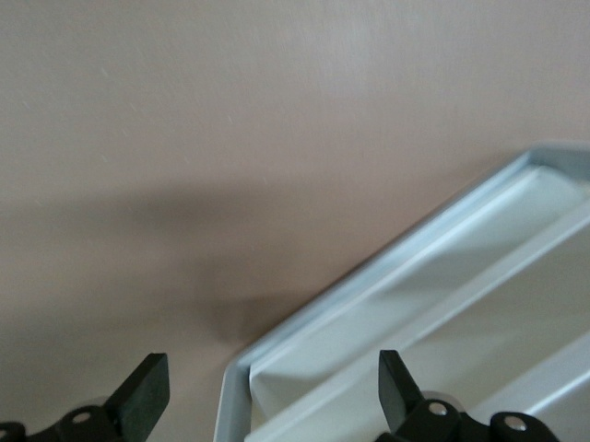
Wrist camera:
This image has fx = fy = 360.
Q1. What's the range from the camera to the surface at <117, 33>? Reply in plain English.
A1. Around 8.2 inches.

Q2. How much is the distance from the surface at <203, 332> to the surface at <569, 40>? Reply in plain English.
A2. Just about 12.8 inches.

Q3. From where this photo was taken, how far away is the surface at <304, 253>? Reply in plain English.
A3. 10.3 inches, roughly.

